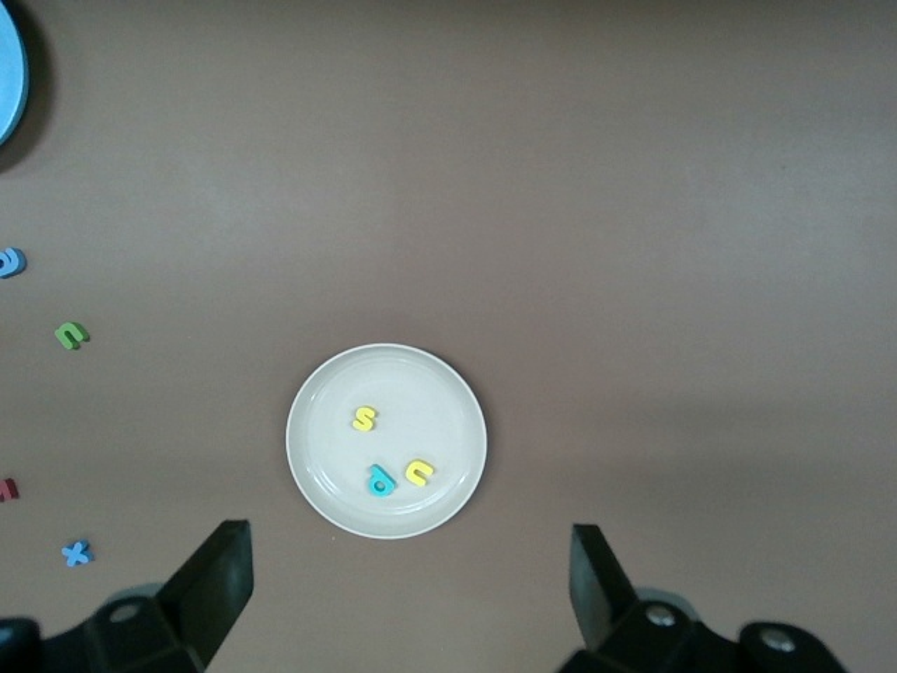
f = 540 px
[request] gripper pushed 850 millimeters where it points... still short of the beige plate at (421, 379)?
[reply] no
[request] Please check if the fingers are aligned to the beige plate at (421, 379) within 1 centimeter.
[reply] no
